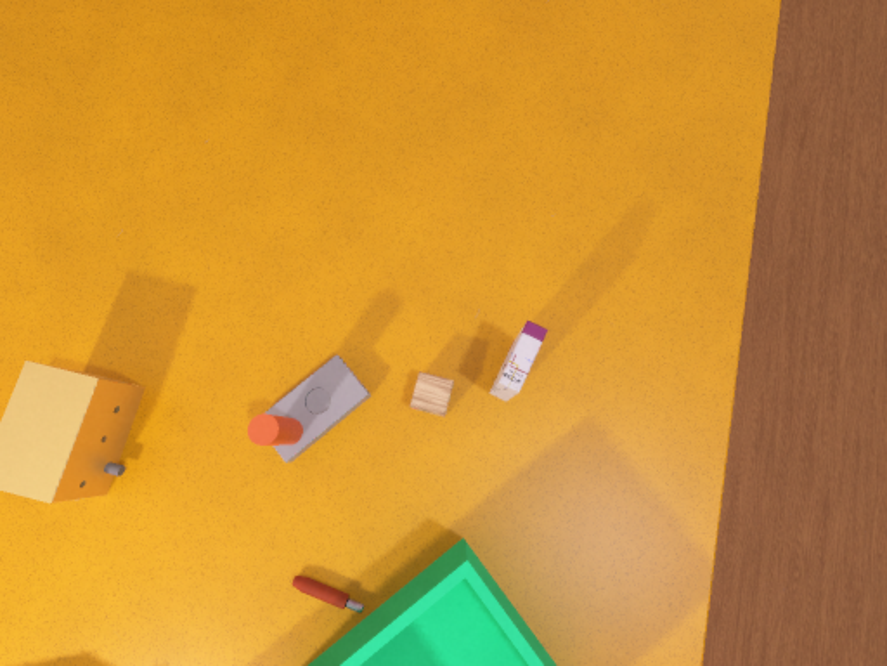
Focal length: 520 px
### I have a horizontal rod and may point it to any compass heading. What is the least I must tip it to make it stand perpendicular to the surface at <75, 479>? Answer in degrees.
1°

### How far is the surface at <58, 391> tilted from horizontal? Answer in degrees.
0°

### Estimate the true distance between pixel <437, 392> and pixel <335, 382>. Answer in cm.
6.8 cm

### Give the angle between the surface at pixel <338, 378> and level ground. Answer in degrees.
1°

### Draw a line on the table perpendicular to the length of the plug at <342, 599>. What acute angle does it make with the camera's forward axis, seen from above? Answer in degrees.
21°

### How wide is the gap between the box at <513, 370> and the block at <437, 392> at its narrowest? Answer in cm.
2.5 cm

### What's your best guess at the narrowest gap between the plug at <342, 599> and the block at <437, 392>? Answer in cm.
12.0 cm

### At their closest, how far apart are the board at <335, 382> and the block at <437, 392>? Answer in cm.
2.8 cm

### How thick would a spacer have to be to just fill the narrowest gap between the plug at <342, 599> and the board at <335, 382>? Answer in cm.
6.9 cm

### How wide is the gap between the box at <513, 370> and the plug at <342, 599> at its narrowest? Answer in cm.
15.2 cm

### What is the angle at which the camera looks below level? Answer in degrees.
78°

